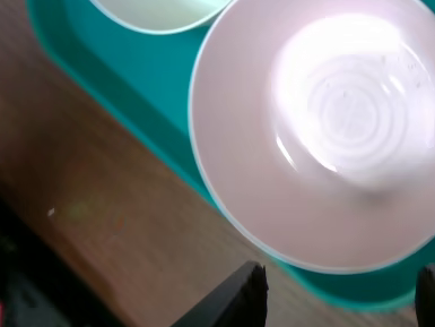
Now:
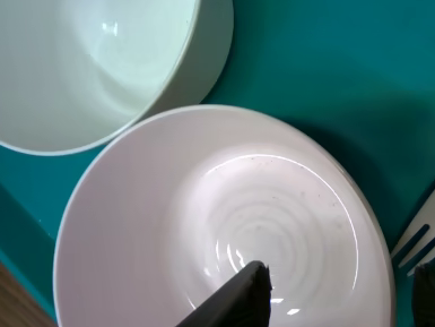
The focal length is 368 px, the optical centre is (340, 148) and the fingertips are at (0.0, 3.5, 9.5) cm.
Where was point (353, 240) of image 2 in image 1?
[432, 99]
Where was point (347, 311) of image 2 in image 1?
[424, 168]
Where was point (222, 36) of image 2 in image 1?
out of view
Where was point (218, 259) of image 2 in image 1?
[310, 128]
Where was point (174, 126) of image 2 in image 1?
out of view
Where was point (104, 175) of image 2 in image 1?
[216, 52]
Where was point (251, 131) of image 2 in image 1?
out of view
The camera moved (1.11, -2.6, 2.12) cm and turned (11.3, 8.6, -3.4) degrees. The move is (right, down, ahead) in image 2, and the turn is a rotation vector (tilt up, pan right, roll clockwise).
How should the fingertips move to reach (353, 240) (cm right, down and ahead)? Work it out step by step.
Same point in image 1: (432, 99)
Lens distortion: small
Without the rotation = (432, 99) rotated by (-11.3, -8.6, 3.4) degrees = (375, 176)
Shift in y = 176 − 240 = -64 px
Pixels from centre = 176 − 148 = 28 px
Depth = (focal length × move down − pixels from centre × move ahead) ÷ shift = (368 × (-2.6) − 28 × 2.12) ÷ (-64) = (-956.8 − 59.36) ÷ (-64) = -1016.16 ÷ (-64) = 15.9 cm
Right of the camera = (x − centre x) × depth ÷ focal length = (353 − 340) × 15.9 ÷ 368 = 0.6 cm
Down from the camera = (y − centre y) × depth ÷ focal length = (240 − 148) × 15.9 ÷ 368 = 4.0 cm
From the fingertips = (right, down, depth) − fingertips = (0.6, 4.0, 15.9) − (0.0, 3.5, 9.5) = (0.6, 0.5, 6.4) cm
Would closing now pinch that exact spot? no
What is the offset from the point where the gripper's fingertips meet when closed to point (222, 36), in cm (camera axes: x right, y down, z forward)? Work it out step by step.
Same point in image 1: out of view, so can't triangulate
Depth ≈ 15.2 cm
Right of the camera = (x − centre x) × depth ÷ focal length = (222 − 340) × 15.2 ÷ 368 = -4.9 cm
Down from the camera = (y − centre y) × depth ÷ focal length = (36 − 148) × 15.2 ÷ 368 = -4.6 cm
From the fingertips = (right, down, depth) − fingertips = (-4.9, -4.6, 15.2) − (0.0, 3.5, 9.5) = (-4.9, -8.1, 5.7) cm
Would closing now pinch that exact spot? no
